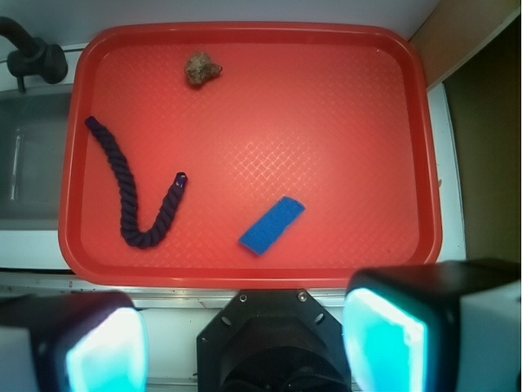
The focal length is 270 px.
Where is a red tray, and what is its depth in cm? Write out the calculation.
Pixel: (342, 48)
Edge pixels: (65, 156), (434, 156)
Span in pixels = 434 − 65 = 369 px
Actual span ≈ 39.9 cm
Depth = focal length × actual span ÷ span in pixels = 270 × 39.9 ÷ 369 = 29.2 cm
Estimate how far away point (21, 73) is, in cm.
27.9
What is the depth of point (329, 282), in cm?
26.9
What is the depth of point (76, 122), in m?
0.285
